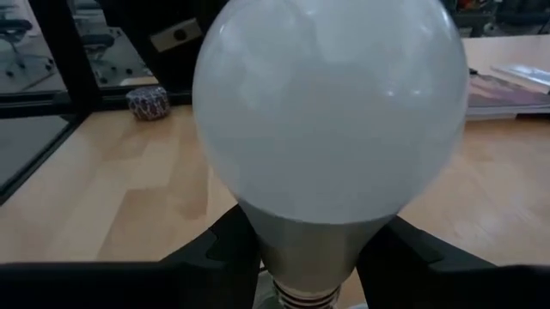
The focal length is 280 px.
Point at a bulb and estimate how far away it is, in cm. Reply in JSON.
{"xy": [329, 86], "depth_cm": 5.2}
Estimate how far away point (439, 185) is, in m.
0.293
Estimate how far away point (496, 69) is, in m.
0.647
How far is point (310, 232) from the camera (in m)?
0.064
